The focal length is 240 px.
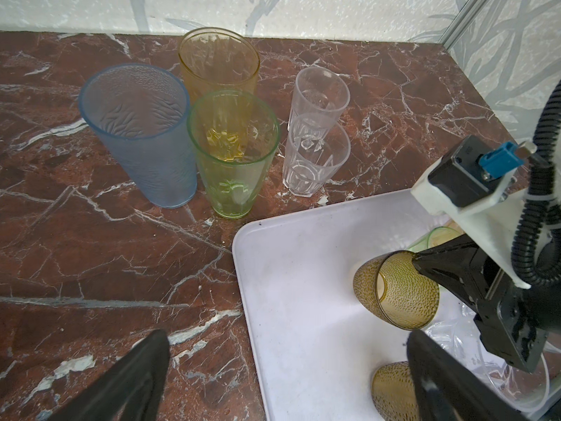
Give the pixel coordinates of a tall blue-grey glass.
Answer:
[140, 135]

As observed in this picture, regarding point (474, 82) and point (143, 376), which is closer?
point (143, 376)

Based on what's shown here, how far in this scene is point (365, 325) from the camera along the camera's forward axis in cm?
30.5

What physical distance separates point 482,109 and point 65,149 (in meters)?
0.85

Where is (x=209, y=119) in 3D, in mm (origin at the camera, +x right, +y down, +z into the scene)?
(-71, -85, 238)

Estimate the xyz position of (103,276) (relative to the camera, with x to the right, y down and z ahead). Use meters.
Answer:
(-0.197, 0.069, 0.272)

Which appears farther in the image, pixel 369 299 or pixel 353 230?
pixel 353 230

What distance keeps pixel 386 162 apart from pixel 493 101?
47.5 cm

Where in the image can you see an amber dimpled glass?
[396,291]

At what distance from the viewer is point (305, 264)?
321mm

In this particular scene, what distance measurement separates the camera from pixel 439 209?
0.16 meters

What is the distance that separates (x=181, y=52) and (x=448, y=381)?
302 mm

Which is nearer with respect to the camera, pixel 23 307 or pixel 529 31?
pixel 23 307

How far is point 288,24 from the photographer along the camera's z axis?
1.742 feet

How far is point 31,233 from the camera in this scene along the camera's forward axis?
0.28m

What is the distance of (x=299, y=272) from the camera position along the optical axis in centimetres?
31.6

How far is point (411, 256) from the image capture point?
10.33 inches

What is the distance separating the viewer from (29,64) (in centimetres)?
36.0

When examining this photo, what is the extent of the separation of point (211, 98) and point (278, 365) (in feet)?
0.90
